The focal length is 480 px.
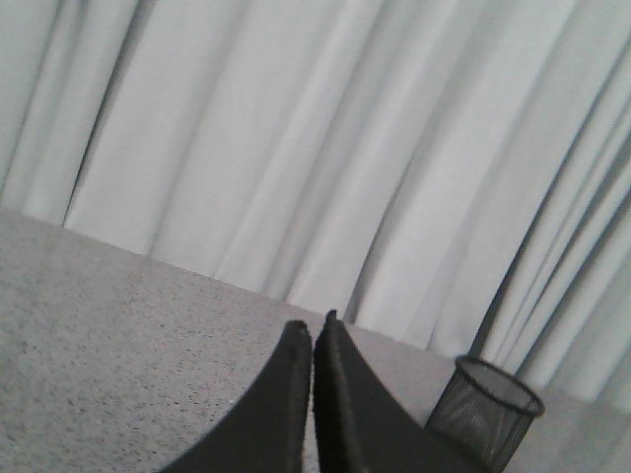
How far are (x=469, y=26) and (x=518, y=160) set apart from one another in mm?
215

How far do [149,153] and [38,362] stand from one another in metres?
0.288

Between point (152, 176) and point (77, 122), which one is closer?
point (77, 122)

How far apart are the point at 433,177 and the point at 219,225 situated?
308 mm

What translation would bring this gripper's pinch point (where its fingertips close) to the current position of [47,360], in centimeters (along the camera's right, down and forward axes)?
(-20.5, 7.7, 25.9)

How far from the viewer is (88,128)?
0.569 meters

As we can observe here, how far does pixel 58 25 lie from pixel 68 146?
5.19 inches

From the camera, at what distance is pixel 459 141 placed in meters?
0.685

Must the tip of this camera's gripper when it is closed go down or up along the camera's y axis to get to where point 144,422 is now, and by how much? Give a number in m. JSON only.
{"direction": "down", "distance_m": 0.118}

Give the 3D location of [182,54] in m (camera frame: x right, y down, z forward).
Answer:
(-0.155, -0.188, 0.566)

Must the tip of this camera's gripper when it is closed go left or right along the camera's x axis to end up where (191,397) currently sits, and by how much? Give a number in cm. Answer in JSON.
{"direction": "left", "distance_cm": 10.4}

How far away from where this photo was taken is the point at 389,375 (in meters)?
0.621

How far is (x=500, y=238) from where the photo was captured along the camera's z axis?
30.54 inches

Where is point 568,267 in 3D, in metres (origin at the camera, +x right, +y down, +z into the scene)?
(0.415, 0.083, 0.807)

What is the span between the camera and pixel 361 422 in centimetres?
7.3

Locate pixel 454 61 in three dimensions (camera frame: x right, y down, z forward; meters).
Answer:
(0.183, -0.207, 0.651)

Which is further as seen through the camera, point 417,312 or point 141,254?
point 417,312

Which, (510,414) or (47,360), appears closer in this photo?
(47,360)

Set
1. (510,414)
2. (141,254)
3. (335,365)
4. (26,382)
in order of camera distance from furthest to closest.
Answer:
(141,254) → (510,414) → (26,382) → (335,365)

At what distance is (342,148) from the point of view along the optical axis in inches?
26.37

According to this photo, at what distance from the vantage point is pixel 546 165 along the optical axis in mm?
737

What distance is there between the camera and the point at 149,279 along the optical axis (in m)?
0.572

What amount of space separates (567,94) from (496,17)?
0.519ft

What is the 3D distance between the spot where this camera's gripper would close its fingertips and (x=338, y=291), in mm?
604

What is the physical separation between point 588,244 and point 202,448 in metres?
0.857

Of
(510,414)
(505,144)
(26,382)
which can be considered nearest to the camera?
(26,382)

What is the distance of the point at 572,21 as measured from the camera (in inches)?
26.38
